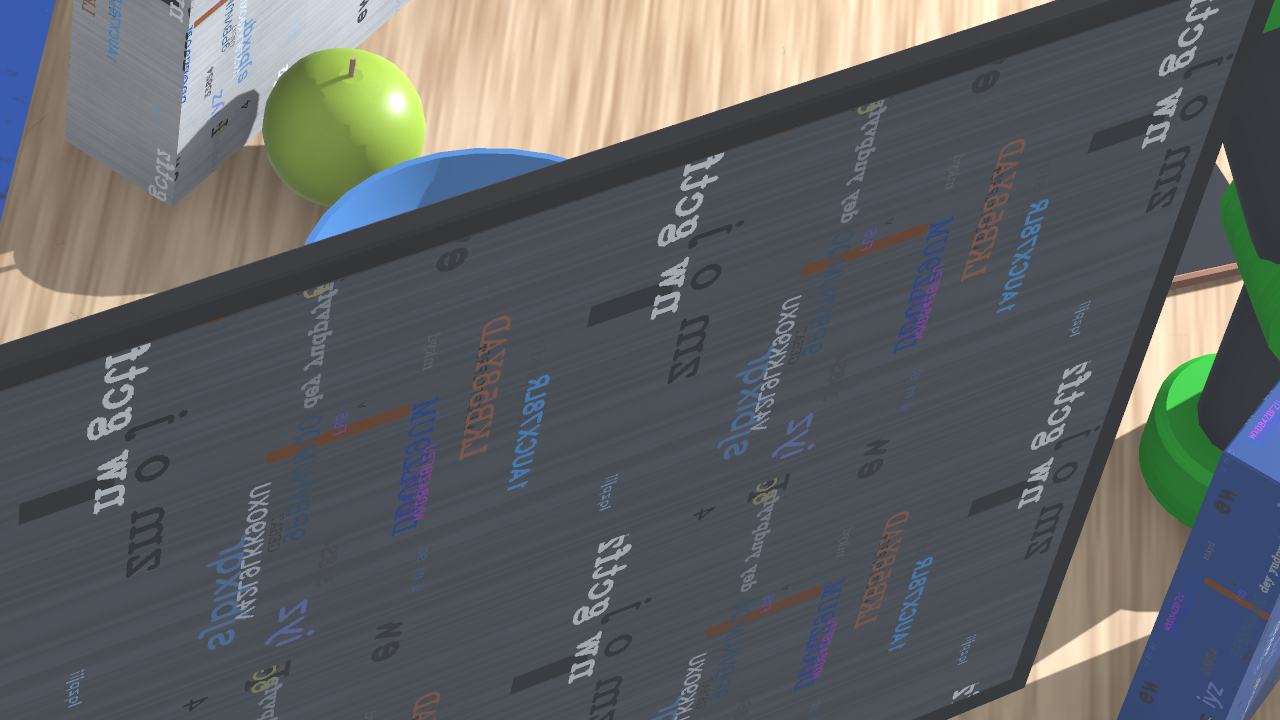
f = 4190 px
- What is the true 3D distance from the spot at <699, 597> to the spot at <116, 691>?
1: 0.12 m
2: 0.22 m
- 2
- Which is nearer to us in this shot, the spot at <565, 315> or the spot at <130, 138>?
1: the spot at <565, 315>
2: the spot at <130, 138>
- 1
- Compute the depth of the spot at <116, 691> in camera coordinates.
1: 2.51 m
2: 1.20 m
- 2
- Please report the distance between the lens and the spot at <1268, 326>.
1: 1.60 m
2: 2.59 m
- 1
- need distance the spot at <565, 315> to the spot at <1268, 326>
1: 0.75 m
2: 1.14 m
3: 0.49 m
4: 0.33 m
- 3
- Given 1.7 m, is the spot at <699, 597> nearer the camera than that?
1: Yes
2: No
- 1
